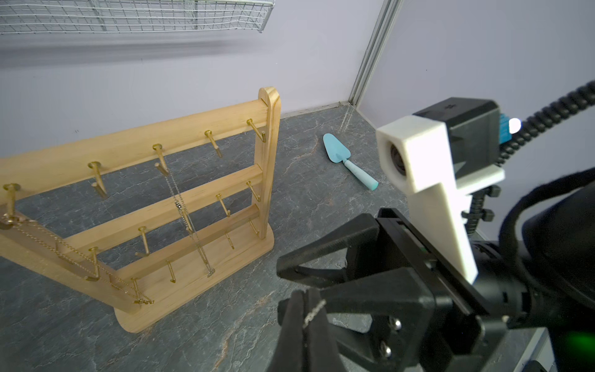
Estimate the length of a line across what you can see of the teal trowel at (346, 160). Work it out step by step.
Physical size: about 19.1 cm
Opposite edges: (323, 139), (375, 188)
Apparent size = sqrt((375 - 323)^2 + (188 - 139)^2) = 71 px
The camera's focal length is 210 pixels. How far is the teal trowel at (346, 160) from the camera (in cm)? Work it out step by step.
Distance from the camera = focal length * physical size / apparent size = 210 * 19.1 / 71 = 56.5 cm
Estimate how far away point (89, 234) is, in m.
0.197
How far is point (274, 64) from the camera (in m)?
0.559
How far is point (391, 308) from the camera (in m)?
0.103
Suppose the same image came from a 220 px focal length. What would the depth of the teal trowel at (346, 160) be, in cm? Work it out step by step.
Distance from the camera = focal length * physical size / apparent size = 220 * 19.1 / 71 = 59.2 cm
